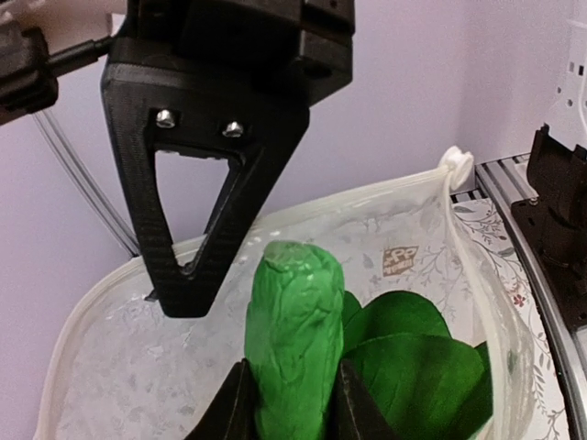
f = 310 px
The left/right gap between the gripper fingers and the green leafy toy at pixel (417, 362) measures 2in to the right.
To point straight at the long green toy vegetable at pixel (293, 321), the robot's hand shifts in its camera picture up.
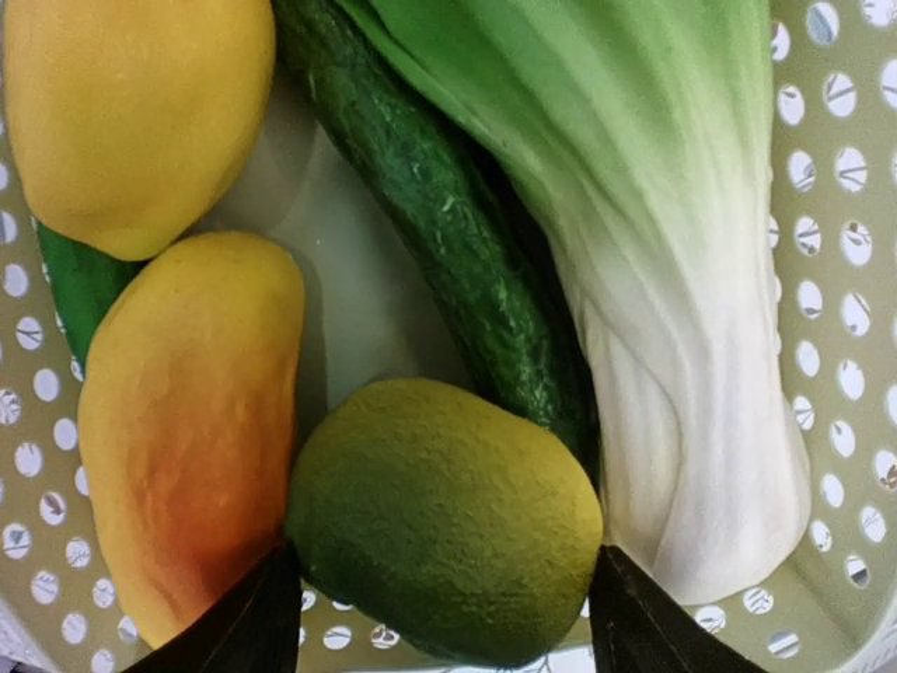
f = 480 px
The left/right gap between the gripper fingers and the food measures 2in to the left.
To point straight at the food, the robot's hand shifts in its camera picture up.
